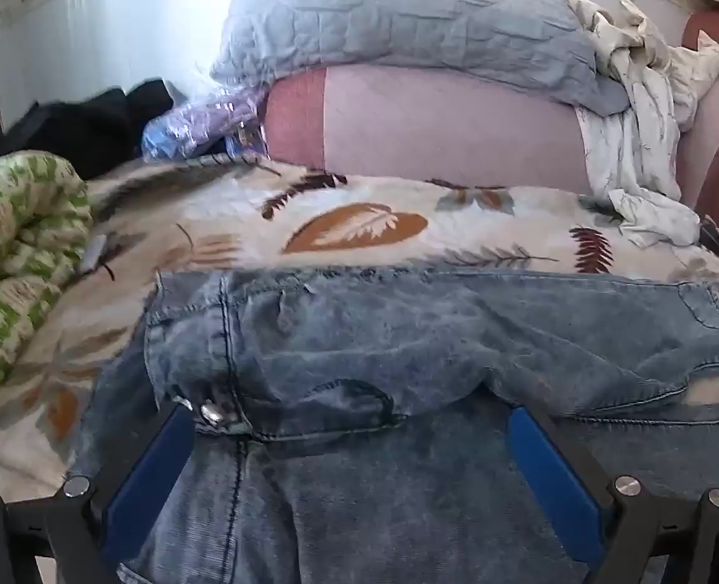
dist point (567,214) to point (160,290)? (Unit: cm) A rough figure will do.
53 cm
For this image, determine the depth of point (54,330). (Unit: cm) A rough figure will do.
28 cm
Roughly how far is point (635,321) from point (367,258) in the actual scene? (Unit: cm) A rough figure will do.
28 cm
I need to know: is point (357,81) nearer the camera than point (160,290) is?
no
